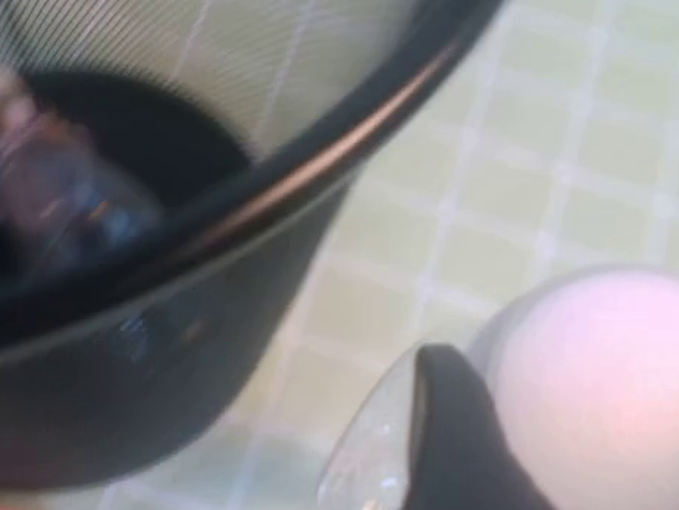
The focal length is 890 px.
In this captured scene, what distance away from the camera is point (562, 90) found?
473 millimetres

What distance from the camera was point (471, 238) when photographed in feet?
1.42

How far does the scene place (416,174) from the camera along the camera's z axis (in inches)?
17.44

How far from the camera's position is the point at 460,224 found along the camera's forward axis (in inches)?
17.13

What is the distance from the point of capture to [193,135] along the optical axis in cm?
43.6

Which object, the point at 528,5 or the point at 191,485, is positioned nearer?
the point at 191,485

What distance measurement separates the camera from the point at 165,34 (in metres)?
0.46

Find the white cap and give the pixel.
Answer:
(626,421)

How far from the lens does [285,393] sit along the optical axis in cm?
39.1

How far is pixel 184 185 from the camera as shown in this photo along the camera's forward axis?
1.389 ft

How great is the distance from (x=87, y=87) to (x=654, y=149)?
11.33 inches

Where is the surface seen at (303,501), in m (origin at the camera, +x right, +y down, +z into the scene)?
(-0.015, 0.103, 0.374)

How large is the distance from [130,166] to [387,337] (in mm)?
147

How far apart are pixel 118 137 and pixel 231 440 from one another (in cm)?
15.8

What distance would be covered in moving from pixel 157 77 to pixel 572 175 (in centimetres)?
21.4

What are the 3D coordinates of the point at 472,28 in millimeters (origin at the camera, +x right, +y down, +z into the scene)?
(21, -36, 143)
